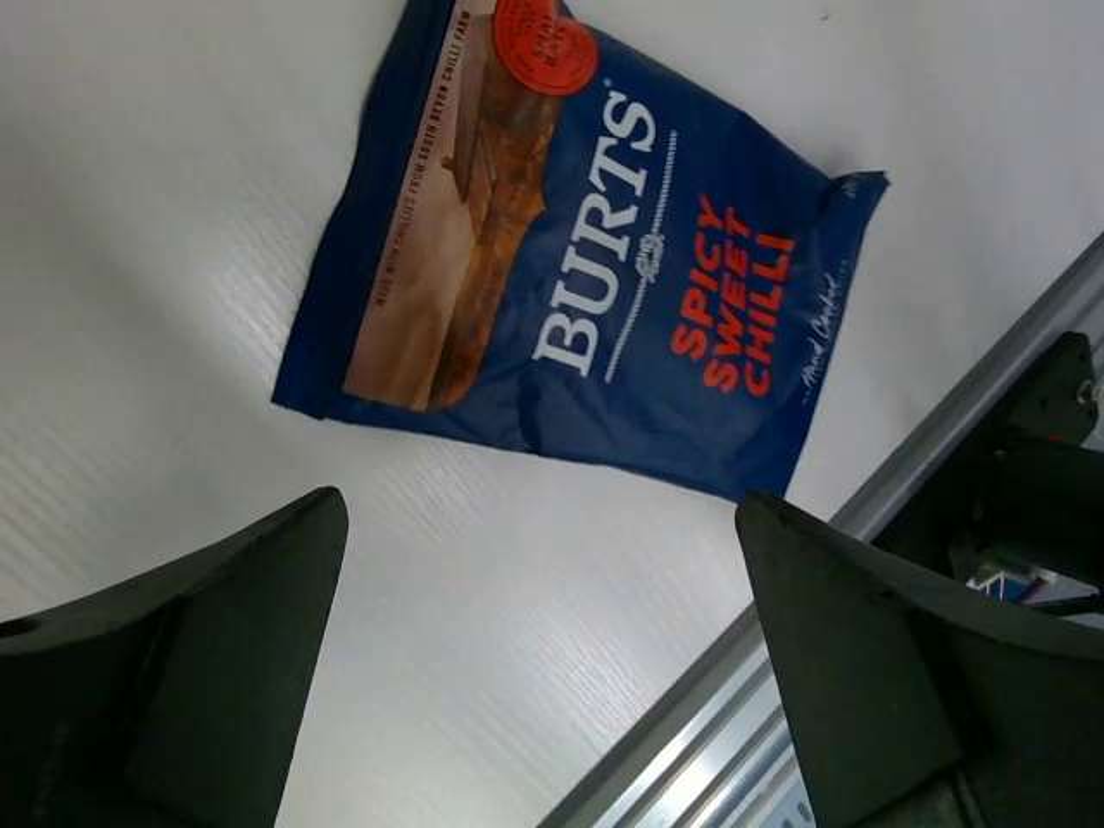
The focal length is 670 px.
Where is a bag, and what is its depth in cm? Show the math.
Position in the image: (577, 263)
Endpoints: (527, 451), (651, 61)
Span in the image = √((651 − 527)² + (451 − 61)²) = 409 px
Real span ≈ 12.1 cm
Depth = focal length × real span ÷ span in the image = 670 × 12.1 ÷ 409 = 19.8 cm
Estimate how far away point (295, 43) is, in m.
0.167
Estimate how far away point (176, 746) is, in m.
0.081
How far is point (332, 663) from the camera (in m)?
0.205
